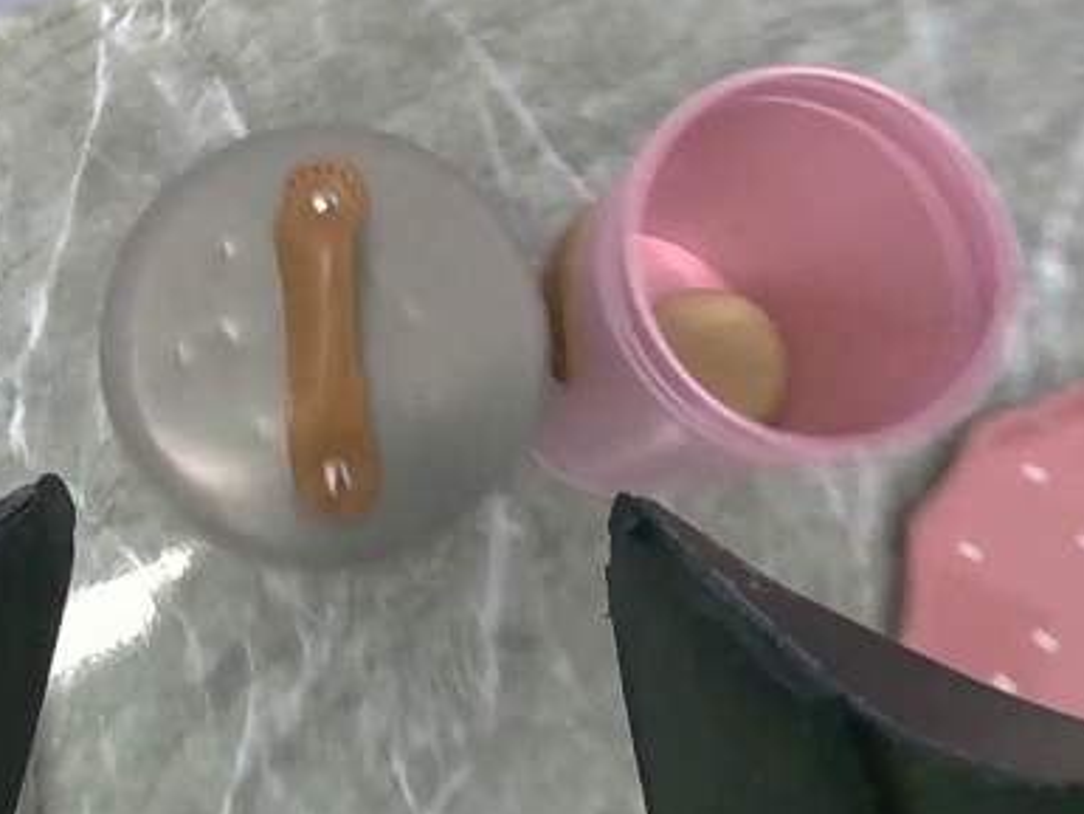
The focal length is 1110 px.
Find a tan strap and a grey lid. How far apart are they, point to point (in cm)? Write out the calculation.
Tan strap: at (319, 221), depth ≈ 25.2 cm
Grey lid: at (451, 336), depth ≈ 26.0 cm
Offset across the image ≈ 4.0 cm
Depth offset = 26.0 - 25.2 = 0.8 cm
Total distance = √(offset across the image² + depth offset²) = √(4.0² + 0.8²) = 4.1 cm
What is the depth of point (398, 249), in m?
0.26
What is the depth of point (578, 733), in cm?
40.8
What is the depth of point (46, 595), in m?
0.14
